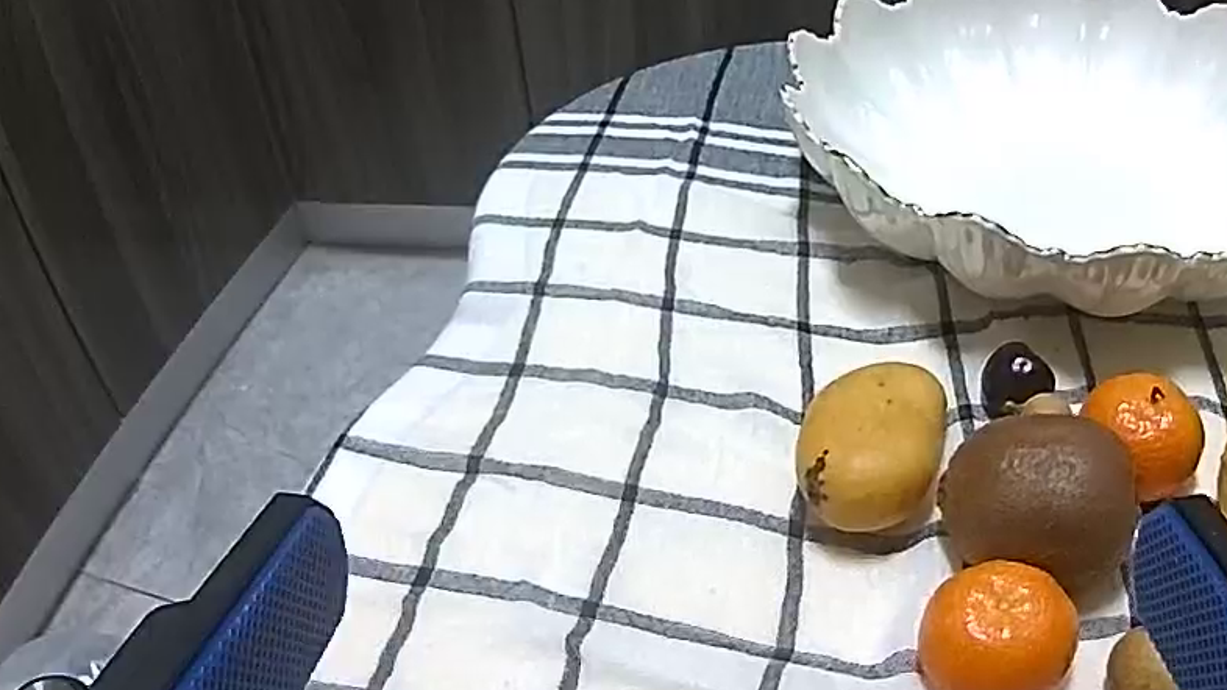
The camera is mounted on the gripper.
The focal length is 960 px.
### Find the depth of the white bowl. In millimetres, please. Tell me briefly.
Close to 503 mm.

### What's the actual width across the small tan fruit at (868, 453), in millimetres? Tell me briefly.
Close to 47 mm.

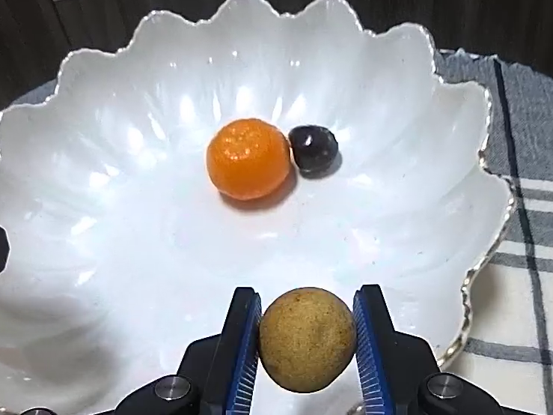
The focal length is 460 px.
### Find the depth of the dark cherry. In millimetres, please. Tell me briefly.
Close to 253 mm.

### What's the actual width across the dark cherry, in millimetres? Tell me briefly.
Close to 26 mm.

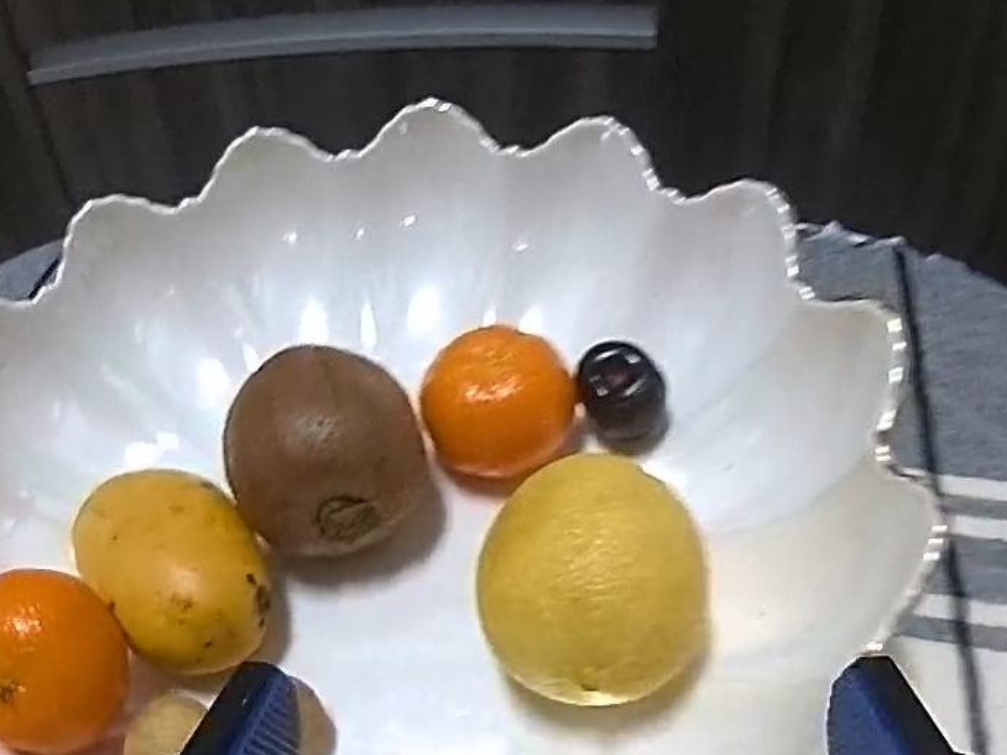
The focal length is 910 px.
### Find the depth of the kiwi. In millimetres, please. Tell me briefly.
Close to 222 mm.

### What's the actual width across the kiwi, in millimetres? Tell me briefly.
Close to 53 mm.

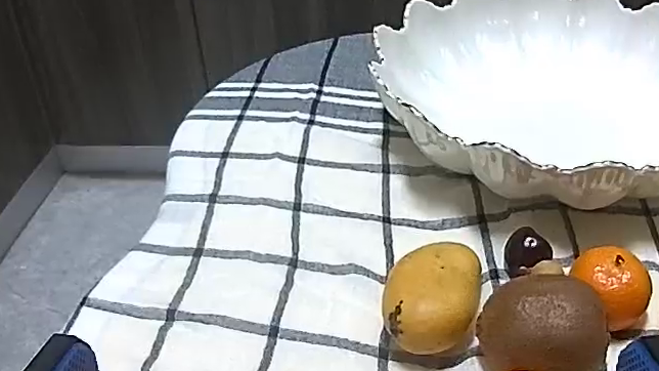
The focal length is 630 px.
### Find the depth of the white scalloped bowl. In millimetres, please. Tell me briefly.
Close to 507 mm.

